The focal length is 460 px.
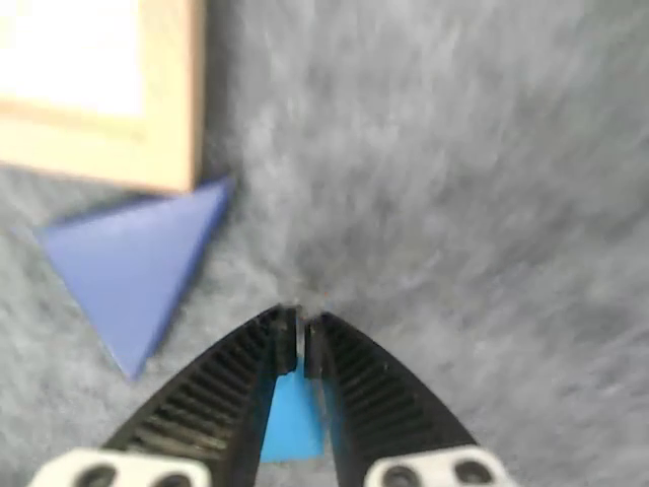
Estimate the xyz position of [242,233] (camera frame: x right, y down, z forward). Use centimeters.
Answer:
(-1.8, -0.1, 10.9)

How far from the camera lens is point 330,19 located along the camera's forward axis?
0.281 feet

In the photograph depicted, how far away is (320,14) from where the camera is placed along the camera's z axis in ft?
0.280

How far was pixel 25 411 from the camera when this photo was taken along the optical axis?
0.144m

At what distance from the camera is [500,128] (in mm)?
93

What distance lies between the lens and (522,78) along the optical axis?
8.8 cm

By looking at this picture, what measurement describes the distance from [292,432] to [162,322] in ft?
0.161

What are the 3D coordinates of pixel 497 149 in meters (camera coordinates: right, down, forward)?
(0.037, -0.018, 0.095)

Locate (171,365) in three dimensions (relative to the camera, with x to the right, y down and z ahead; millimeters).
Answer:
(-42, 36, 130)

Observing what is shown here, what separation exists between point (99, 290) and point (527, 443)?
12.5cm

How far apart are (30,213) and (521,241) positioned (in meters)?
0.114

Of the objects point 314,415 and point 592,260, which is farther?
point 314,415

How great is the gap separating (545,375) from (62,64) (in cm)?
13.4

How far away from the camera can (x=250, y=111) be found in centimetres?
9.5

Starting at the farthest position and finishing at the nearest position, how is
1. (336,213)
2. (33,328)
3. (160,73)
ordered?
1. (33,328)
2. (336,213)
3. (160,73)

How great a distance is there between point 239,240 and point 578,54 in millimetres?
79

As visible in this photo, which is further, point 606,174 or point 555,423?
point 555,423

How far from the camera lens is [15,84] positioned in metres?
0.092

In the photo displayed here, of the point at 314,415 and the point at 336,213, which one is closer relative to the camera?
the point at 336,213

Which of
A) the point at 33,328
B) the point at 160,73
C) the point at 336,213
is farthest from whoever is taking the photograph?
the point at 33,328

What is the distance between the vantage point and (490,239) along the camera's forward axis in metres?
0.105

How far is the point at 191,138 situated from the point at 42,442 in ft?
0.410

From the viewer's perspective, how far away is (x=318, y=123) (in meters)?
0.095
